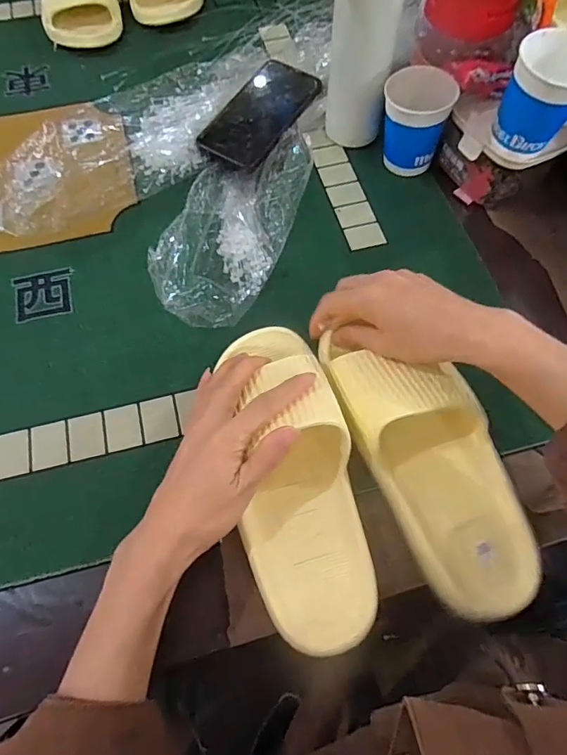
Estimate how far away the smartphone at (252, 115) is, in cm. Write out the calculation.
Edge pixels: (300, 70), (220, 162)
Actual size parallel to the image plane ~ 14.0 cm
Size in pixels = sqrt((300 - 220)**2 + (162 - 70)**2) = 122 px
Focal length ~ 470 px
Depth = focal length * actual size / size in pixels = 470 * 14.0 / 122 = 53.9 cm
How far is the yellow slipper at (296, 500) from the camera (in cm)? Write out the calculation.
Edge pixels: (267, 326), (327, 656)
Actual size parallel to the image plane ~ 25.1 cm
Size in pixels = sqrt((327 - 267)**2 + (656 - 326)**2) = 335 px
Depth = focal length * actual size / size in pixels = 470 * 25.1 / 335 = 35.2 cm
